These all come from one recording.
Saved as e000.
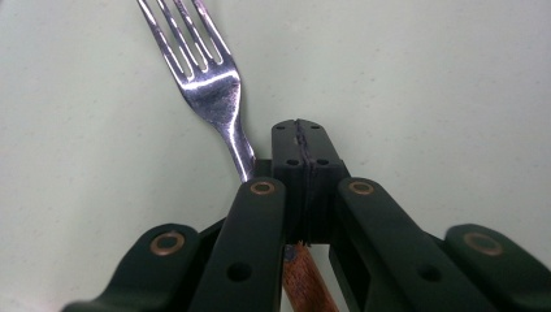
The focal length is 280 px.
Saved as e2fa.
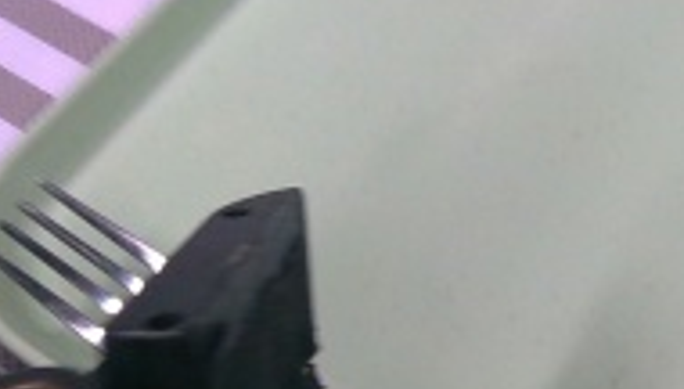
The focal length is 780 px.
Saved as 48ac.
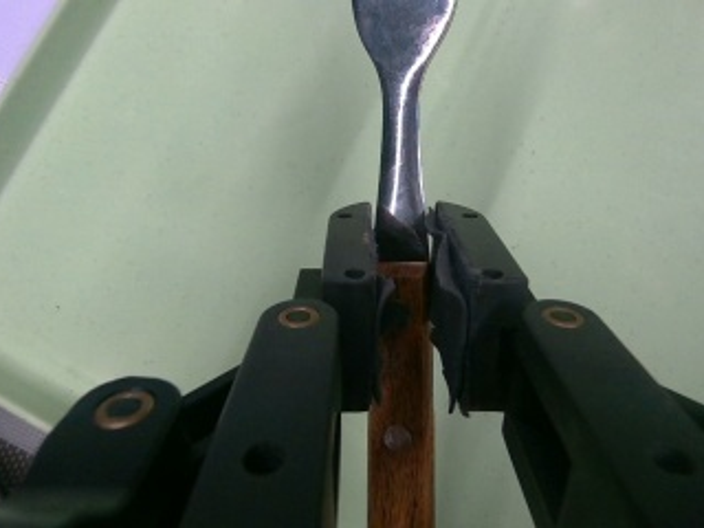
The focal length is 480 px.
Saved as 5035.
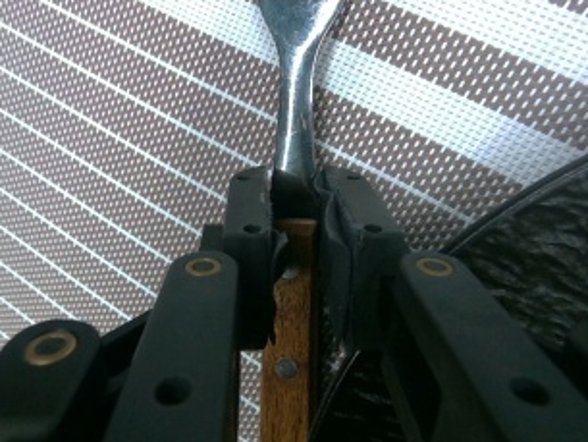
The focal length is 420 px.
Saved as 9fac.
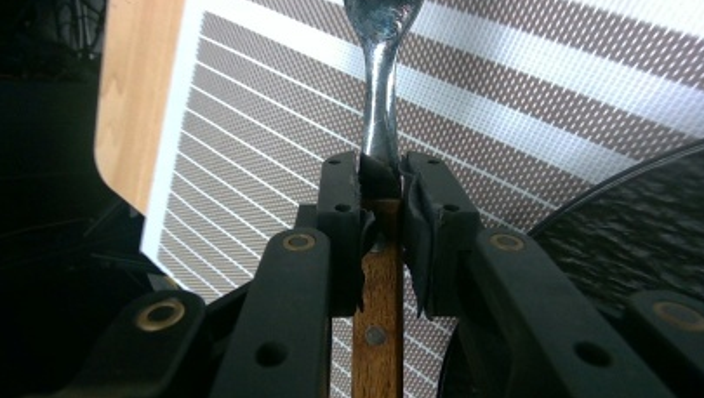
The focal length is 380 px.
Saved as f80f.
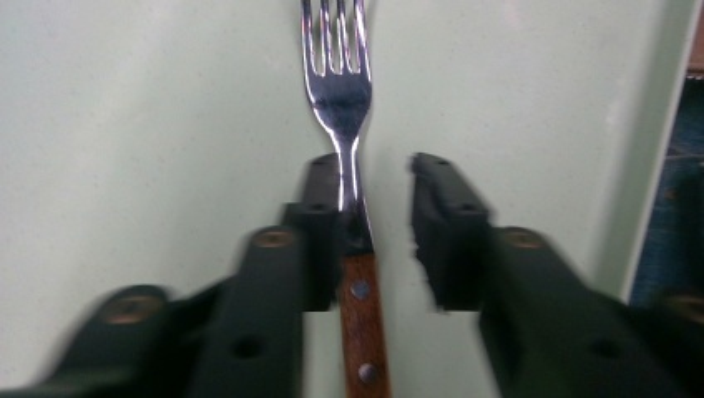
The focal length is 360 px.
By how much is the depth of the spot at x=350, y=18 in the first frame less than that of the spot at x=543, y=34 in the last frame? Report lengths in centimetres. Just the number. 2.7
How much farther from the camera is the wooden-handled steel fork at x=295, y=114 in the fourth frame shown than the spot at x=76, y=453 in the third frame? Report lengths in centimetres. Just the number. 4.3
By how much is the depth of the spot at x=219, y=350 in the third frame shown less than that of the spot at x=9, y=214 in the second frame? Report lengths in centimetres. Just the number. 3.3
